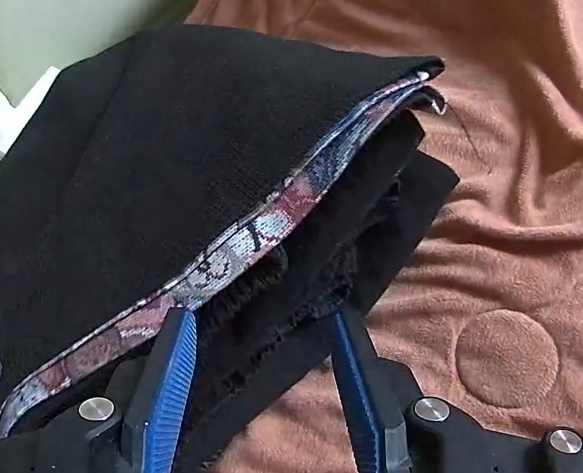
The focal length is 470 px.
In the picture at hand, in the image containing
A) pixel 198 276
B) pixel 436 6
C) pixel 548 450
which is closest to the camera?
pixel 548 450

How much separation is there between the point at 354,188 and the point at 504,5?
0.15m

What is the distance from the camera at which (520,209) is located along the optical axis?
8.72 inches

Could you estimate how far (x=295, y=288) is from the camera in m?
0.20

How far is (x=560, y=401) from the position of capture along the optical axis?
0.585ft

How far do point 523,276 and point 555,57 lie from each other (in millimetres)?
126

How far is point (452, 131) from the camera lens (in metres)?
0.24

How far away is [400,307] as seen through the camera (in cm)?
23.8

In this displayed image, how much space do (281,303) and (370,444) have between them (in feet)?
0.40

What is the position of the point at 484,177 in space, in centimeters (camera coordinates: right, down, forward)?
(10.3, -3.0, 23.5)

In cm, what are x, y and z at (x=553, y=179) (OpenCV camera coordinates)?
(13.8, -2.7, 21.9)

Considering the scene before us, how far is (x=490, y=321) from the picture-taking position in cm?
21.1

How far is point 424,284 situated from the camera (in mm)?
238

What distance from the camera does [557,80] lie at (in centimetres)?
22.3

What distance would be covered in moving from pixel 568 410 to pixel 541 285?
6.2 centimetres

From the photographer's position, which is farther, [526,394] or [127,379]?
[526,394]

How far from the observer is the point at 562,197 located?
0.704 feet

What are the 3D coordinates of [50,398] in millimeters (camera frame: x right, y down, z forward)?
(-99, 70, 171)

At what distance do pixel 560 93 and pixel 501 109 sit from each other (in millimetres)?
38

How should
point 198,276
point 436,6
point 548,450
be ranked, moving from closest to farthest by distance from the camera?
point 548,450 < point 198,276 < point 436,6

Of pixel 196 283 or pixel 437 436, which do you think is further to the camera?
pixel 196 283

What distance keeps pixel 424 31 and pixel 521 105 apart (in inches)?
2.88

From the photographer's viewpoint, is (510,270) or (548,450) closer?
(548,450)
